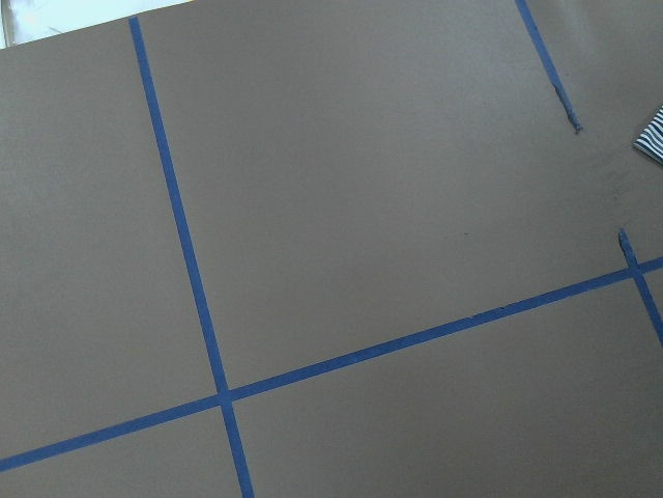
[request] How far back from the lens is pixel (x=28, y=344)? Reply in plain English.
[reply] I'd estimate 438 millimetres.
[request] From the camera's point of view, is pixel (x=71, y=391) or pixel (x=368, y=62) farther away? Reply in plain English.
[reply] It would be pixel (x=368, y=62).
[request] In this picture, how far from the camera is pixel (x=20, y=108)? Reply in plain English.
[reply] That's 485 millimetres.
[request] Can you measure pixel (x=368, y=62) to pixel (x=568, y=419)? Reply in plain English.
[reply] Straight line: 394 millimetres.
[request] distance camera pixel (x=247, y=355)
Reply in plain English.
[reply] 439 millimetres from the camera.
[request] How much is the distance from pixel (x=449, y=189) to pixel (x=71, y=391)? Reply in plain English.
[reply] roughly 397 millimetres
[request] If you measured straight from pixel (x=247, y=355) to pixel (x=20, y=108) with a ruler, what would you get? Reply in plain English.
[reply] Estimated: 340 millimetres.
[request] Estimate the distance between the camera and pixel (x=449, y=189). Reply in plain English.
[reply] 474 millimetres or so.
